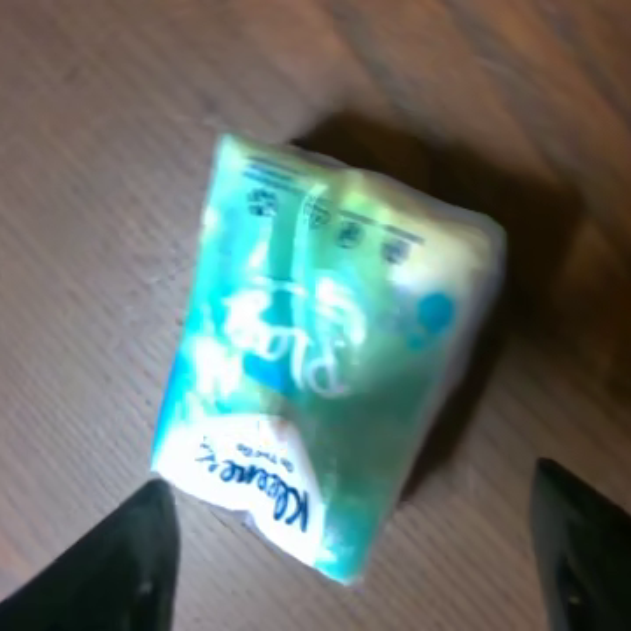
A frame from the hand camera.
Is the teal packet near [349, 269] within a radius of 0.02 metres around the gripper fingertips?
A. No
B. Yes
A. No
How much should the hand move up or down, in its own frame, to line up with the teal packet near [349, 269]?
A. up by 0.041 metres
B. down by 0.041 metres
A. up by 0.041 metres
